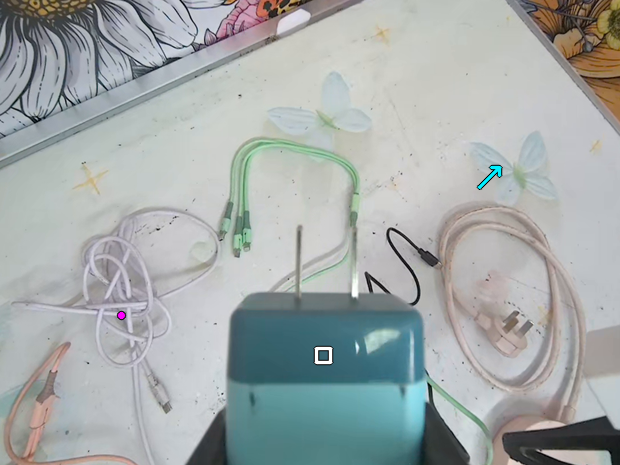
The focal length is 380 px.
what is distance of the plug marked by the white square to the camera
3.0 inches
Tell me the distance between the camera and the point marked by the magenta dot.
13.7 inches
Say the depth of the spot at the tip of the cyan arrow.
17.8 inches
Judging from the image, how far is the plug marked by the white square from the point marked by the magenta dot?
12.7 inches
